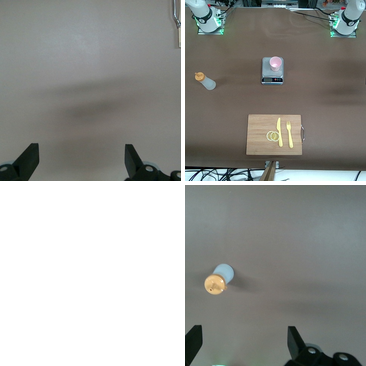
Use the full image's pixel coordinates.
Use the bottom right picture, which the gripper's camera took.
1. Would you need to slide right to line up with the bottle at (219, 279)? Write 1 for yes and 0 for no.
0
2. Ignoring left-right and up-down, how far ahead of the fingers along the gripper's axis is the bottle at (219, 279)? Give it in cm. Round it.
23
